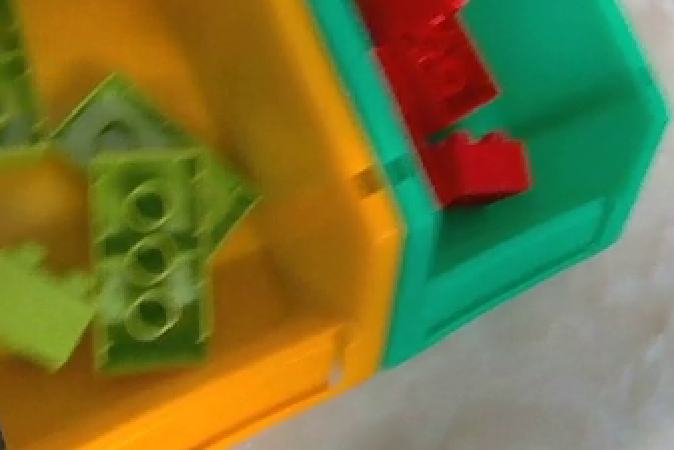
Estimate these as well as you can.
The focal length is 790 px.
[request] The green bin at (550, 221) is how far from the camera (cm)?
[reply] 28.7
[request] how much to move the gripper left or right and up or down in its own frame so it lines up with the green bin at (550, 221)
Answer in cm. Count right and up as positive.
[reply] +6.2, -8.5
